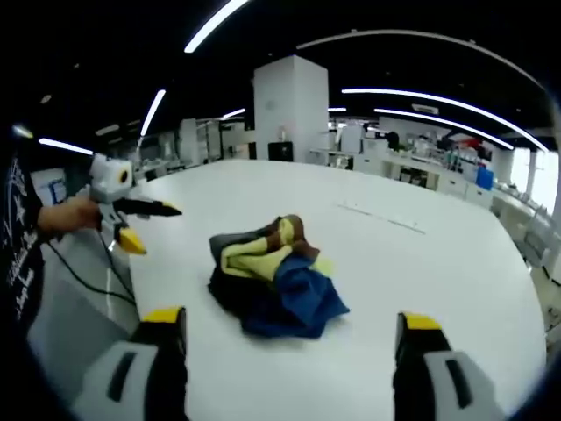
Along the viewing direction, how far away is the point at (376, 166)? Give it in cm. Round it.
215 cm
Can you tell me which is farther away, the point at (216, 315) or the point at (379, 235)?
the point at (379, 235)
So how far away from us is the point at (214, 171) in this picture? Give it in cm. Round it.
123 cm
